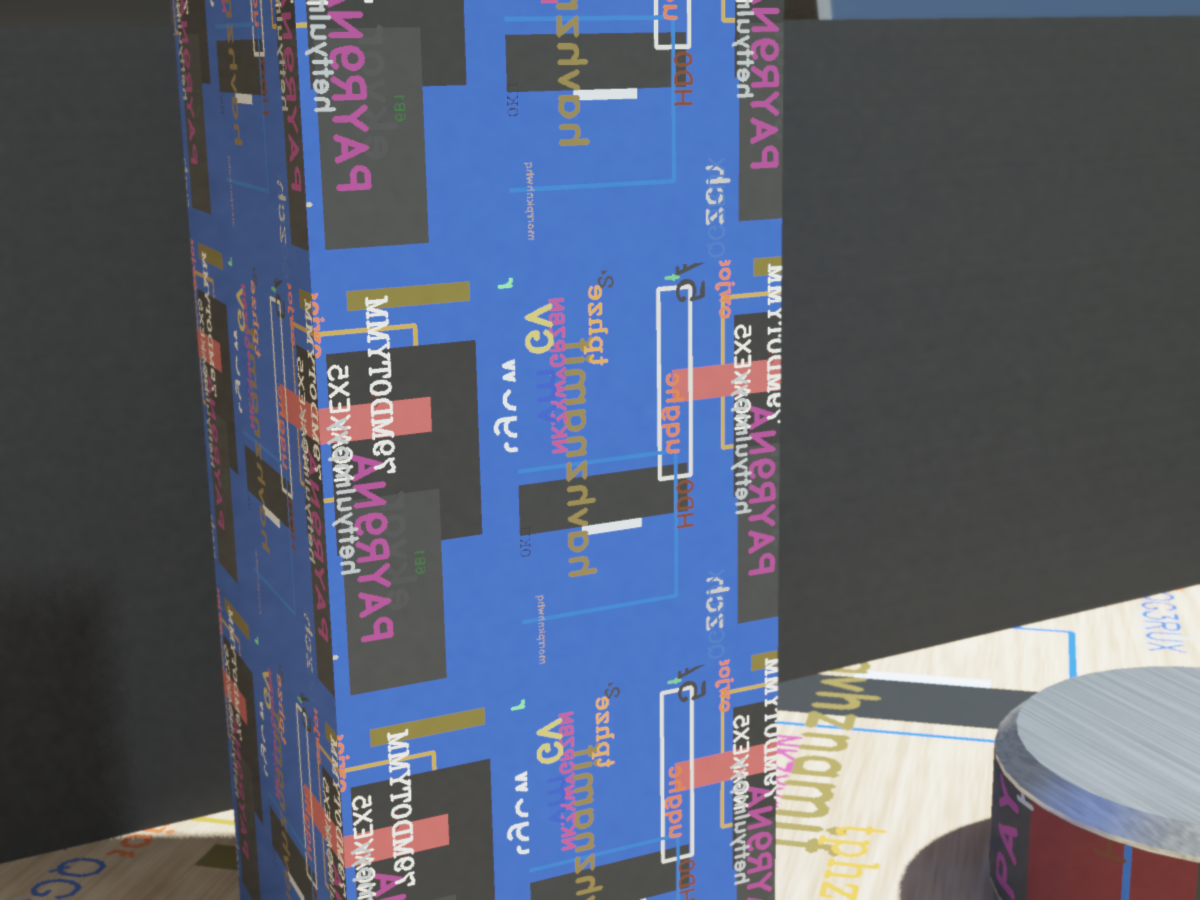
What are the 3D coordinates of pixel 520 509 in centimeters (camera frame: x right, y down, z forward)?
(-1.2, 0.9, 24.8)

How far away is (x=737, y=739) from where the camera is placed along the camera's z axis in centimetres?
27.4

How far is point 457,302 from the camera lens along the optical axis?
23.7 cm

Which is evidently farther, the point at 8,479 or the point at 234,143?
the point at 8,479

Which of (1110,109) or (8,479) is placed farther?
(1110,109)

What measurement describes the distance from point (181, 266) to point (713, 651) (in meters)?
0.15

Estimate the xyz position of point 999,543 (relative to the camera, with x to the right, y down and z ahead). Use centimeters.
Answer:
(11.3, 2.6, 46.8)

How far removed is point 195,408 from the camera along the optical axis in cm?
34.9

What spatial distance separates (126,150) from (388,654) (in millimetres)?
141

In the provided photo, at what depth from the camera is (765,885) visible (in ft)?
0.93

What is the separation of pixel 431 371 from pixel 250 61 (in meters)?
0.05

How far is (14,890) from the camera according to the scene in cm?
33.8

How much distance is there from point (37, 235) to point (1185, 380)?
0.33 metres

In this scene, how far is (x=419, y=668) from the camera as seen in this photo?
246 mm

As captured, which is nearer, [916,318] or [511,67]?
[511,67]

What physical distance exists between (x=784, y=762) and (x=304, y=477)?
0.609 feet

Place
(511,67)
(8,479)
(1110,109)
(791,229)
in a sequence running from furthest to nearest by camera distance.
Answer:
(1110,109)
(791,229)
(8,479)
(511,67)

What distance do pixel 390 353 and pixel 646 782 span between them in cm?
8.4

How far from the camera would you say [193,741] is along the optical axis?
1.194 feet

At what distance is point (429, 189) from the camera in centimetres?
23.1

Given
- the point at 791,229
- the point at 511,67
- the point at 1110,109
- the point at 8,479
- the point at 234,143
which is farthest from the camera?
the point at 1110,109

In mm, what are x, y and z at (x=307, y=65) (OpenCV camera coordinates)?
(-39, -51, 220)

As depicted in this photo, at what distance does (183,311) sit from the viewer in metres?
0.34
